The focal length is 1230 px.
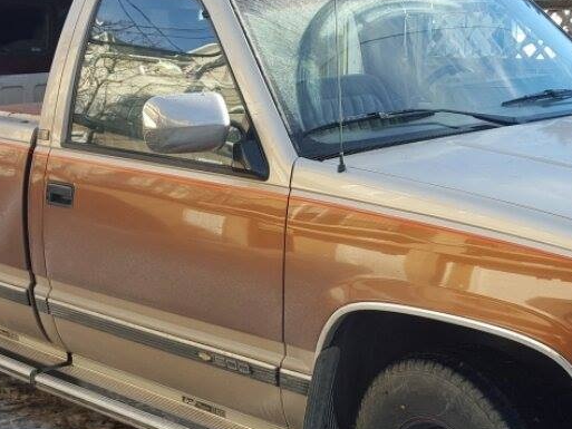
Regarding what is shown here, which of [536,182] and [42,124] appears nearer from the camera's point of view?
[536,182]

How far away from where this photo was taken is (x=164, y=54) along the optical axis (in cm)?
447

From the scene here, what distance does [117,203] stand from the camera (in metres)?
4.39

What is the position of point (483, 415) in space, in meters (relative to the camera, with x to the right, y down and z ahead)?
(0.53, 0.54, 3.29)

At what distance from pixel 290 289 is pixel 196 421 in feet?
2.69

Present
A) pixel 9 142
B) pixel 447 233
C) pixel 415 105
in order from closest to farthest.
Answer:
pixel 447 233, pixel 415 105, pixel 9 142

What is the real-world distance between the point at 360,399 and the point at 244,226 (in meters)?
0.67

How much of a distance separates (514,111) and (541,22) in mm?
779

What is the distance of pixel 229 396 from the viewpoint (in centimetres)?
417

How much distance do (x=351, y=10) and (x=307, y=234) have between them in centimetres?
103

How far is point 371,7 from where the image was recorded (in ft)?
14.5

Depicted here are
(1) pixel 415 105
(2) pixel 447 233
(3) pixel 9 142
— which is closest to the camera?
(2) pixel 447 233

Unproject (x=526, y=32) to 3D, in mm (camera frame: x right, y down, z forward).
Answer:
(932, -702, 4752)

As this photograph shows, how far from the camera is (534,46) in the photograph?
4711 mm

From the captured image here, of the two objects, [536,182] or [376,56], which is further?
[376,56]

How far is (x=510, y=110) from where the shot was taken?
14.0ft

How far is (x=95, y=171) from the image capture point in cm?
450

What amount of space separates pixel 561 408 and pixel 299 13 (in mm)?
1705

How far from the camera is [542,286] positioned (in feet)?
10.2

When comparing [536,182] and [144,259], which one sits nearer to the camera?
[536,182]

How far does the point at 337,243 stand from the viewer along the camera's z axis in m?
3.63

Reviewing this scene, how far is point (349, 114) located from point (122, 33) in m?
1.10

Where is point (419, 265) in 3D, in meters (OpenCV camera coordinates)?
(0.37, 0.14, 3.39)
